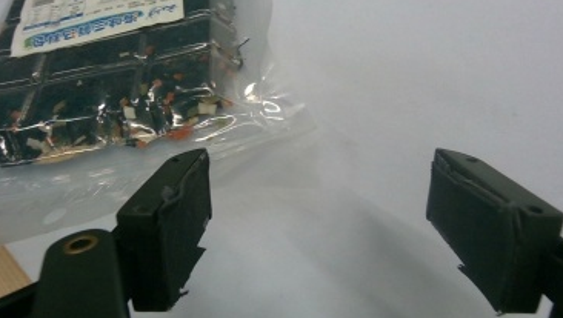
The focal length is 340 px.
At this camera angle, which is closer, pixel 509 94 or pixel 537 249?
pixel 537 249

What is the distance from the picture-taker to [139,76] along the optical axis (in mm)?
158

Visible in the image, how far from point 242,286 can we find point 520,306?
0.095 metres

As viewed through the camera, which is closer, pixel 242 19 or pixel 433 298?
pixel 433 298

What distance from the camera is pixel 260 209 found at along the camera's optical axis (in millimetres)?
147

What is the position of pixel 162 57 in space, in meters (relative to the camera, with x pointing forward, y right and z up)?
(0.162, -0.057, 0.049)

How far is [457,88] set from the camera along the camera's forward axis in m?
0.160

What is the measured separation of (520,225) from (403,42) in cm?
13.7

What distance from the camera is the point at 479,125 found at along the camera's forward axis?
0.492ft

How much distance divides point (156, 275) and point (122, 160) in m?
0.108

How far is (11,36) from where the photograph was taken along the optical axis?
0.613 feet

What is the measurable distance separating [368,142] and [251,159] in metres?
0.055

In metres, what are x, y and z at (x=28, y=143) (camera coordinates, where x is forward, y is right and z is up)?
(0.154, -0.115, 0.007)

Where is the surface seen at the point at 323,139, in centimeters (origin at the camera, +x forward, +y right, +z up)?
(15.8, 2.0, 1.0)

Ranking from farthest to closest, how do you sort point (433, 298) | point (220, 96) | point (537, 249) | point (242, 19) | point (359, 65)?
point (242, 19) → point (359, 65) → point (220, 96) → point (433, 298) → point (537, 249)

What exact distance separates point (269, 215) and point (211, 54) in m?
0.080

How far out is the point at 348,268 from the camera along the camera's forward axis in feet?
0.433

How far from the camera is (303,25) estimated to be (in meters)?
0.192

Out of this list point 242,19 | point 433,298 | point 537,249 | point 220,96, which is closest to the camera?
point 537,249

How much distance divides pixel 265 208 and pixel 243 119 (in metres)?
0.045

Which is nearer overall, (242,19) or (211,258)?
(211,258)

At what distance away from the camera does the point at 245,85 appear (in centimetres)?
17.9

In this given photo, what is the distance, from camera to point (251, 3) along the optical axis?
0.207 m
